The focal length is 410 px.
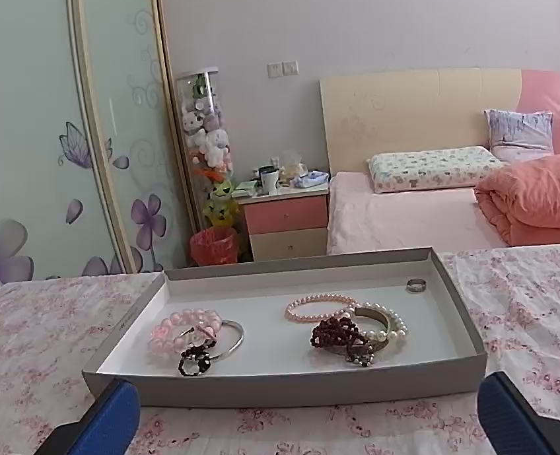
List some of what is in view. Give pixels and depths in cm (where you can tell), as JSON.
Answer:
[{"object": "white pearl bracelet", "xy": [401, 327]}, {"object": "dark red bead string", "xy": [338, 332]}, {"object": "thin bangle", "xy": [231, 337]}, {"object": "pink bead bracelet", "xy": [186, 329]}, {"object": "shallow grey tray", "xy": [284, 388], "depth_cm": 27.5}, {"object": "ring", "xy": [415, 284]}]

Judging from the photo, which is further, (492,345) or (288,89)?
(288,89)

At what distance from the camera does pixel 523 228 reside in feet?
3.575

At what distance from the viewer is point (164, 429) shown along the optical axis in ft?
0.914

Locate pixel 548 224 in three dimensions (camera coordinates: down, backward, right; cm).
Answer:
(-2.5, -102.1, 79.1)

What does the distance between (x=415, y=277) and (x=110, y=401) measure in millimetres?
401

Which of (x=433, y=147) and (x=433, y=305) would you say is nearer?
(x=433, y=305)

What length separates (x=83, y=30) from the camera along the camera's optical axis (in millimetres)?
1442

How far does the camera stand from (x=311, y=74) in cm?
221.9

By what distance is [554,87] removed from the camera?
192.0 centimetres

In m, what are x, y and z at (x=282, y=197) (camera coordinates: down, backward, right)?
(-0.156, -2.095, 0.015)

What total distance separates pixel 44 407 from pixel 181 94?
6.927 feet

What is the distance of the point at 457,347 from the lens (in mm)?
312

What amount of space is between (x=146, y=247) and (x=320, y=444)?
1831 millimetres

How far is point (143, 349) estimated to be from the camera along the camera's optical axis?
0.390m

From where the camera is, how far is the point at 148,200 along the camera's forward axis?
202.1 cm

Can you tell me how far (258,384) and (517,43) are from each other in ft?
8.217

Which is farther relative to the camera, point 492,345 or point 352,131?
point 352,131
